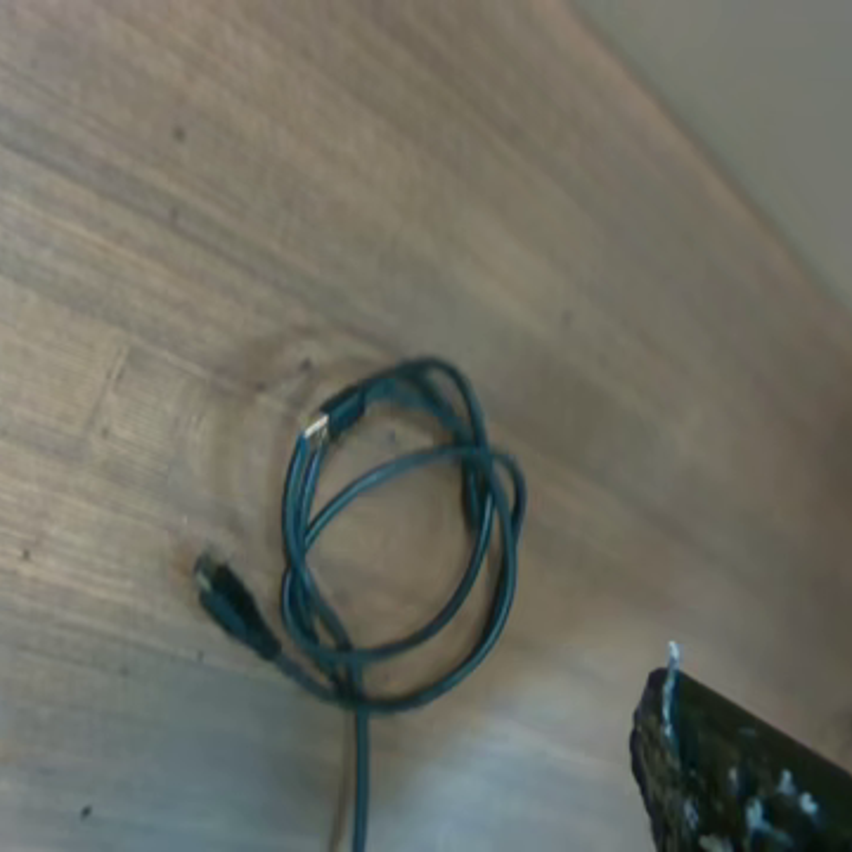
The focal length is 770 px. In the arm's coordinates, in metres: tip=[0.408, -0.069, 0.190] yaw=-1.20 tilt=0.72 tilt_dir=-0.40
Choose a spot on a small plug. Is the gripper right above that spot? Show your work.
Small plug: at (228, 602)
Where the gripper would land: (15, 538)
Offset right in the picture: about 0.082 m
Offset up in the picture: about -0.030 m
Picture right, in the arm's axes = (cos(yaw), sin(yaw)) = (cos(-1.20), sin(-1.20)) = (0.362, -0.932)
Picture up, in the arm's axes = (-sin(yaw), cos(yaw)) = (0.932, 0.362)
Move = offset right * picture right + offset up * picture up = 0.082 * (0.362, -0.932) + (-0.030) * (0.932, 0.362) = (0.002, -0.087) m
New position = tip + move = (0.408, -0.069) + (0.002, -0.087) = (0.410, -0.156) m
Length of the move = sqrt(0.002^2 + (-0.087)^2) = 0.087 m
Lined up (within 0.02 m)? 0.087 >= 0.02, so no
